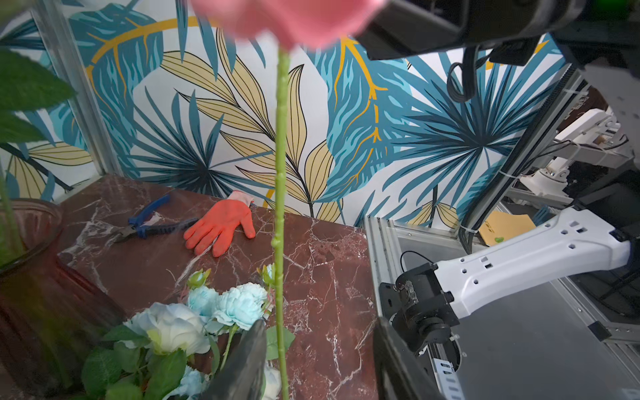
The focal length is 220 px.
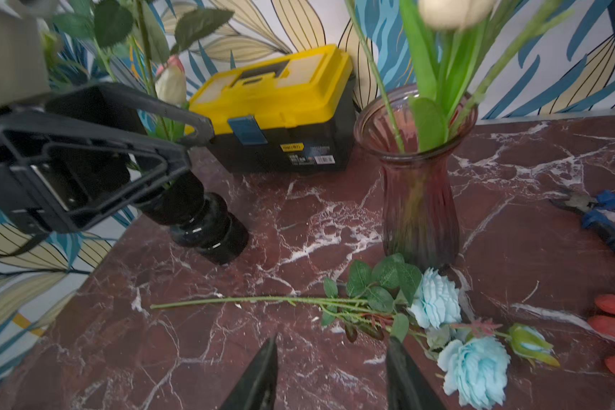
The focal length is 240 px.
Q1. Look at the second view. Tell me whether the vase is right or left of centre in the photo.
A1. Right

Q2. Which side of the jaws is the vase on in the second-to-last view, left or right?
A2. Left

